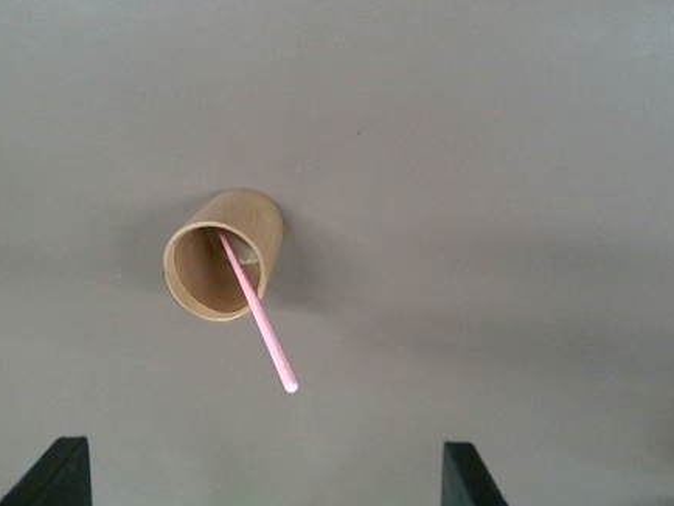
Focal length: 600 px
For alignment with the wooden cup, is a left correction of the hand required?
Yes.
What's the distance to the wooden cup from the camera position? Answer in a sentence.
The depth is 512 millimeters.
how far the pink chopstick from gripper fingers
Answer in a sentence.
The pink chopstick is 238 millimeters away.
